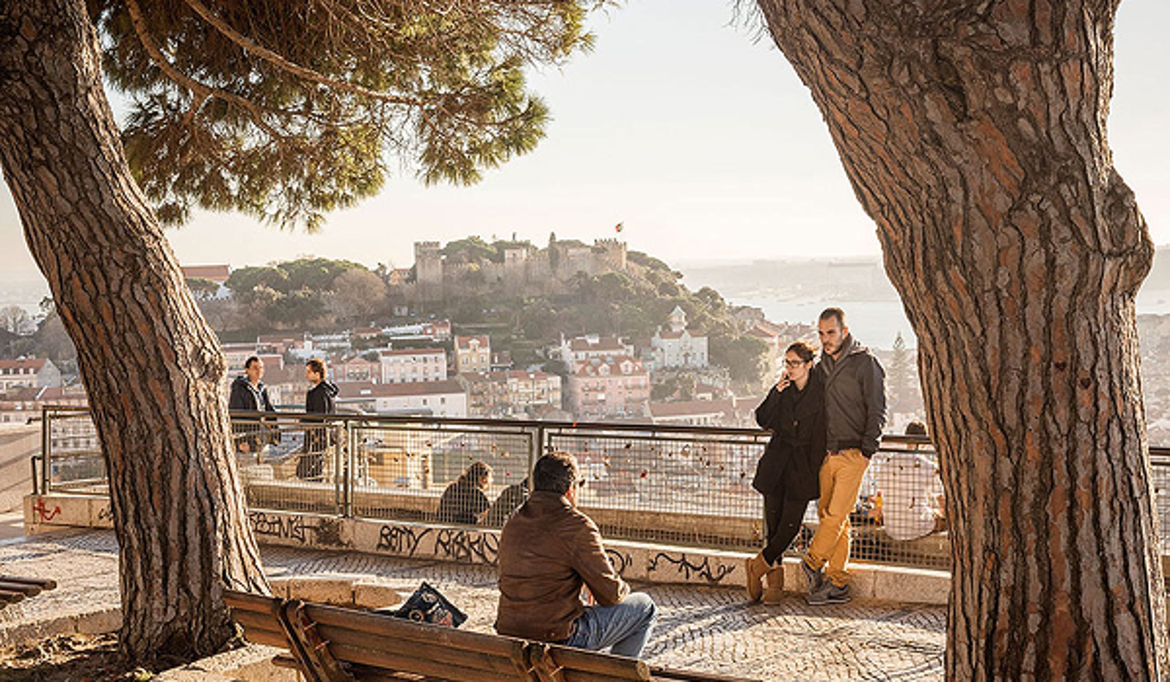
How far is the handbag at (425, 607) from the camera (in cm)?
457.4
